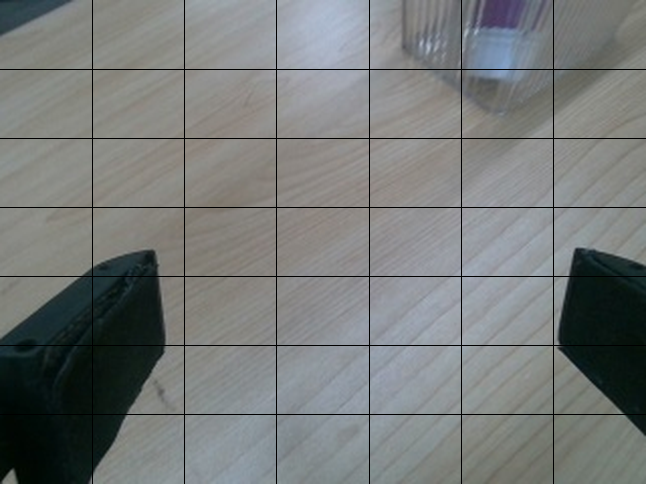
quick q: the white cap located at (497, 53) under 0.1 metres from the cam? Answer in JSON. {"answer": false}
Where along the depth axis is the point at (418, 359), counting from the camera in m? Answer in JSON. {"answer_m": 0.180}
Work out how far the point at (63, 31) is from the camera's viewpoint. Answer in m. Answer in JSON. {"answer_m": 0.311}
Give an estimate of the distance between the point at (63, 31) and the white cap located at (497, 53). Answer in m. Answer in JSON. {"answer_m": 0.296}
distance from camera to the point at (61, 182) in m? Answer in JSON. {"answer_m": 0.243}
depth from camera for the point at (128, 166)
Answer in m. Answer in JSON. {"answer_m": 0.244}
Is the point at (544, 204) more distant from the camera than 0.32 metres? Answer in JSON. {"answer": false}
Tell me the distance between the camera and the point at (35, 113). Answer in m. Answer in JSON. {"answer_m": 0.273}
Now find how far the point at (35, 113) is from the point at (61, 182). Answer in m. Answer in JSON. {"answer_m": 0.066}
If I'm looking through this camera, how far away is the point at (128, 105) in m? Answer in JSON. {"answer_m": 0.268}
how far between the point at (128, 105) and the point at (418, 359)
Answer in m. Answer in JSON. {"answer_m": 0.226}
